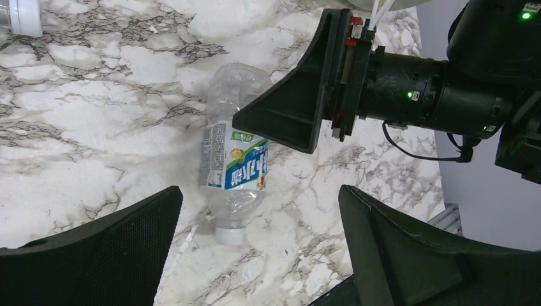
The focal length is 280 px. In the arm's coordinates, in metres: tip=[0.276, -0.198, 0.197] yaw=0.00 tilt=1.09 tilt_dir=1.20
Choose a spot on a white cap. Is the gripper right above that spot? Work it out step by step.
White cap: pixel (229, 236)
Going straight down, the gripper lands at: (165, 186)
Error right in the image ≈ 0.058 m
Error up in the image ≈ -0.053 m
Image right, in the arm's axes = (cos(yaw), sin(yaw)) = (cos(0.00), sin(0.00)) = (1.000, 0.000)
Image up, in the arm's axes = (-sin(yaw), cos(yaw)) = (0.000, 1.000)
Move = error right × image right + error up × image up = 0.058 × (1.000, 0.000) + (-0.053) × (0.000, 1.000) = (0.058, -0.053) m
New position = tip + move = (0.276, -0.198) + (0.058, -0.053) = (0.334, -0.251) m
Distance to move = √(0.058² + (-0.053)²) = 0.079 m
Lined up (within 0.02 m)? 0.079 ≥ 0.02, so no
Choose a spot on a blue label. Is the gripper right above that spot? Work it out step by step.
Blue label: pixel (247, 169)
Going straight down, the gripper lands at: (165, 186)
Error right in the image ≈ 0.066 m
Error up in the image ≈ 0.018 m
Image right, in the arm's axes = (cos(yaw), sin(yaw)) = (cos(0.00), sin(0.00)) = (1.000, 0.000)
Image up, in the arm's axes = (-sin(yaw), cos(yaw)) = (0.000, 1.000)
Move = error right × image right + error up × image up = 0.066 × (1.000, 0.000) + 0.018 × (0.000, 1.000) = (0.066, 0.018) m
New position = tip + move = (0.276, -0.198) + (0.066, 0.018) = (0.342, -0.180) m
Distance to move = √(0.066² + 0.018²) = 0.068 m
Lined up (within 0.02 m)? 0.068 ≥ 0.02, so no
